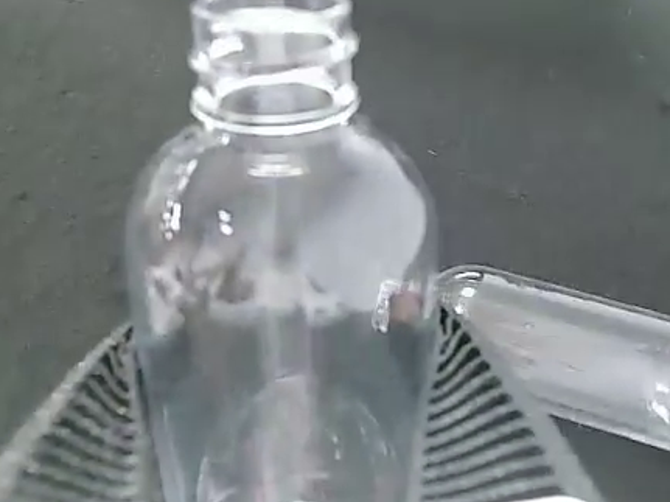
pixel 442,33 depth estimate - 36 cm
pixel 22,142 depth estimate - 32 cm
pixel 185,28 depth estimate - 37 cm
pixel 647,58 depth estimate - 35 cm
